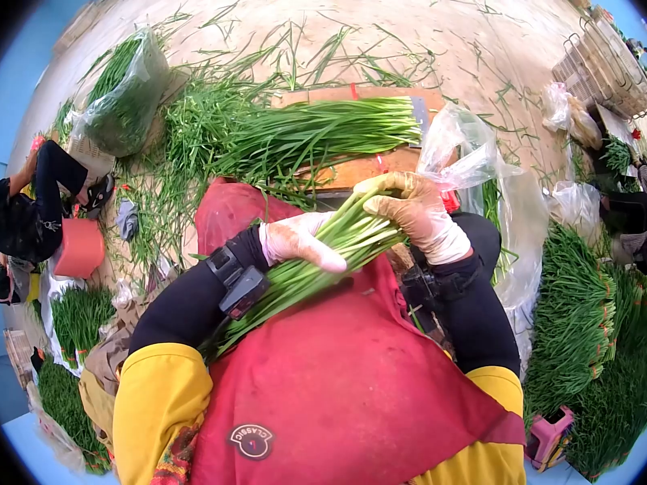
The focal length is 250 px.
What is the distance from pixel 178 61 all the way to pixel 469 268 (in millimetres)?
1677

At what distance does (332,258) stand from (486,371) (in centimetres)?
24.3

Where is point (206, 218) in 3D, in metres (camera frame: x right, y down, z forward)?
(-0.220, -0.045, 0.429)

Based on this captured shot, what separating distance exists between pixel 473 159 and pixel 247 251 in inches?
19.68

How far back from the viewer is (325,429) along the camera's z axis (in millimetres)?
160

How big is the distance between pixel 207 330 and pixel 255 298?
0.319 ft

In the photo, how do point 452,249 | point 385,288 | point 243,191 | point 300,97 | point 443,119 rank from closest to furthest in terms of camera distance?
point 452,249, point 385,288, point 243,191, point 443,119, point 300,97

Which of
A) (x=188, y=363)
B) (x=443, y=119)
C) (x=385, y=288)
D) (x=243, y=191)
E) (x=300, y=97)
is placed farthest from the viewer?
(x=300, y=97)

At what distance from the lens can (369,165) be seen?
1.938ft

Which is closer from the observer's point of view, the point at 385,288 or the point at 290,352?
the point at 290,352

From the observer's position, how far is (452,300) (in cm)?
28.1

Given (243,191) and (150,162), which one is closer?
(243,191)

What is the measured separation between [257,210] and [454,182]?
16.05 inches

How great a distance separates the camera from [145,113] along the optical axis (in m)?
0.83

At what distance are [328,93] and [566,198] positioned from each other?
1111mm

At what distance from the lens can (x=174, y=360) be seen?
202 millimetres

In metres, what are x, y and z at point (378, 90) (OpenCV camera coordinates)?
(0.152, -0.436, 0.607)

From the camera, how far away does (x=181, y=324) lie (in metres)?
0.27

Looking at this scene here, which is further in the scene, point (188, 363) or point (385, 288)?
point (385, 288)

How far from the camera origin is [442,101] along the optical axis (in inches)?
22.92

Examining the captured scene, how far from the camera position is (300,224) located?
31.9cm

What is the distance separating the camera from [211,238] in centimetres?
42.3

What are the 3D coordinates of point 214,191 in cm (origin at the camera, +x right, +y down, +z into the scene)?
(-21.2, -9.8, 44.4)
